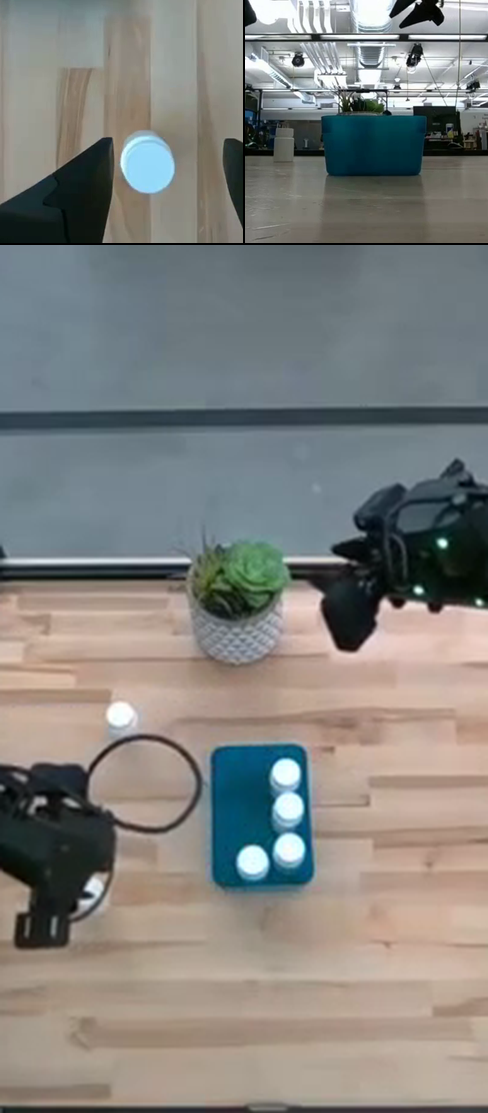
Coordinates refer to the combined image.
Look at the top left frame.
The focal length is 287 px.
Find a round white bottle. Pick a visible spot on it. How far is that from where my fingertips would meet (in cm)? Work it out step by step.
Where the fingertips would meet: at (170, 150), depth: about 11.0 cm
Round white bottle: at (147, 163), depth: about 20.0 cm
Forward = object depth - fingertip depth = 20.0 - 11.0 = 9.0 cm
Right of the fingertips: about -0.7 cm
Down from the fingertips: about 2.5 cm
Straight-line distance = sqrt(forward^2 + right^2 + down^2) = sqrt(9.0^2 + (-0.7)^2 + 2.5^2) = 9.4 cm
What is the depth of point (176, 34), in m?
0.273
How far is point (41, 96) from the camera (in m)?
0.265
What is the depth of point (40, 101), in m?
0.265
